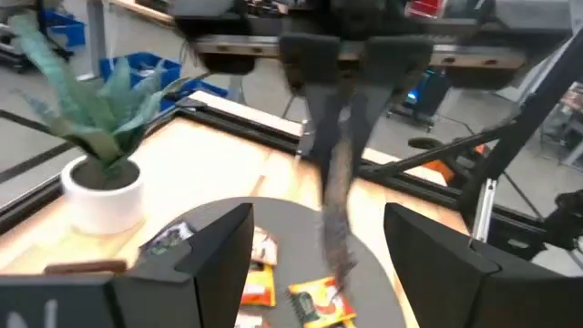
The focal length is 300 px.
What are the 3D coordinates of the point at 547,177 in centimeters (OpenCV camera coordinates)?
(307.8, 12.7, 354.9)

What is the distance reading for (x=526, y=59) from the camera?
145mm

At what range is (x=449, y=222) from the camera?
0.657m

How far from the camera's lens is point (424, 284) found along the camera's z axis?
8.0 centimetres

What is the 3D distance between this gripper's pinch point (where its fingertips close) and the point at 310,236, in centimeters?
40.4

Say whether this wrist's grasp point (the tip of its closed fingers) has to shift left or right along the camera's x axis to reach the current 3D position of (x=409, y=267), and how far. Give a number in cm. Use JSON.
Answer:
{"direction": "right", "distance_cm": 2.4}

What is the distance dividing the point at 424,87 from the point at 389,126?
2.067 feet

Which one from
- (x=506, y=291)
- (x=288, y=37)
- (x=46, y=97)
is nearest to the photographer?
(x=506, y=291)

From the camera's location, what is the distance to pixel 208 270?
6.4 centimetres

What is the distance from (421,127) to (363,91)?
12.917ft

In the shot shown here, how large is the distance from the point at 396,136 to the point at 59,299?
348.8 centimetres

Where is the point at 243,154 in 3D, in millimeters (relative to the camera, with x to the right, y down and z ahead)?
(-112, -27, 657)

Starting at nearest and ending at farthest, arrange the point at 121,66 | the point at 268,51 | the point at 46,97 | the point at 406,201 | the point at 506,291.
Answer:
1. the point at 506,291
2. the point at 268,51
3. the point at 121,66
4. the point at 406,201
5. the point at 46,97

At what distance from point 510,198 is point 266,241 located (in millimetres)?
3294

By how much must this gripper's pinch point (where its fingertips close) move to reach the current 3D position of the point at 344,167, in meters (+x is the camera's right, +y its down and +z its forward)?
(0.013, -0.019, 0.027)

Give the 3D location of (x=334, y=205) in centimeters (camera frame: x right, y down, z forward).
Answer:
(1.9, 1.8, 13.6)

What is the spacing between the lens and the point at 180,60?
9.836 feet

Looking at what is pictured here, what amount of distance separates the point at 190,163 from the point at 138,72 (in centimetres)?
227.9

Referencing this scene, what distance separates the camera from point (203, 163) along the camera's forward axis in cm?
59.1

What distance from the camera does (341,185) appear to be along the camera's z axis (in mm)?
136

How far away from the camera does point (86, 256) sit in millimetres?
366

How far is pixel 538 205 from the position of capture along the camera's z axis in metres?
2.875

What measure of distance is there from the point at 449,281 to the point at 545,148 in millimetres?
5501

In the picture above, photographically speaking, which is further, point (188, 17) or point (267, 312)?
point (267, 312)

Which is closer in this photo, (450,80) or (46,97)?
(450,80)

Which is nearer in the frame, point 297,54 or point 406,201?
point 297,54

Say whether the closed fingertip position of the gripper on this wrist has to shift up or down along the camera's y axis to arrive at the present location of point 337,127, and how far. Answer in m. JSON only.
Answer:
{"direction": "up", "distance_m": 0.038}
